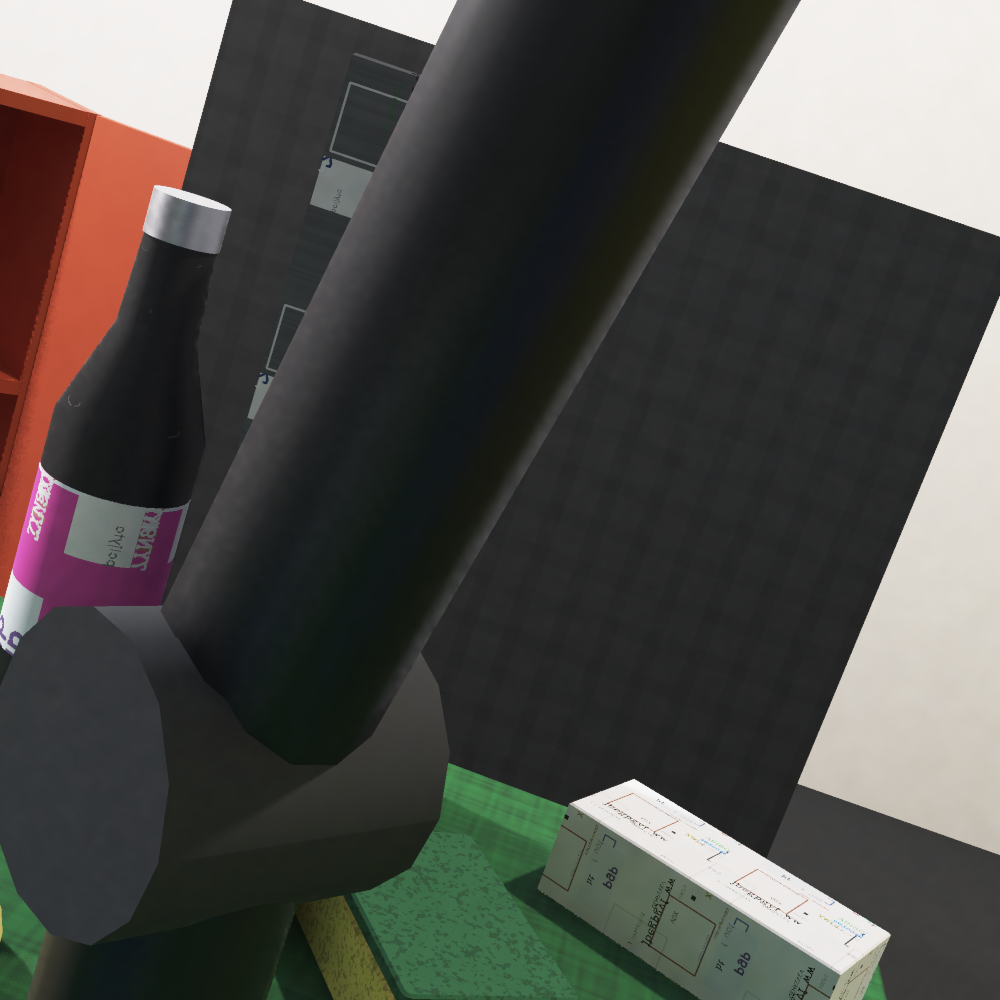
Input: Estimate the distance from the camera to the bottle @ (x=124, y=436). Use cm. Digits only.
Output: 55.2
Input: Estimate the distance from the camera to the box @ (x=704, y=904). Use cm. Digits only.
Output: 57.6
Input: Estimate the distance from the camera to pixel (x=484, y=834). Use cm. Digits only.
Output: 65.3
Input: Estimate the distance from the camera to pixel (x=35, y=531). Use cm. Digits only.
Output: 56.9
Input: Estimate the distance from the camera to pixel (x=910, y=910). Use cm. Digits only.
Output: 256.6
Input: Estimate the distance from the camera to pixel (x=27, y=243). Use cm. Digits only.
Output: 162.6
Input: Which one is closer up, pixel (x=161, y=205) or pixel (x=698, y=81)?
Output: pixel (x=698, y=81)
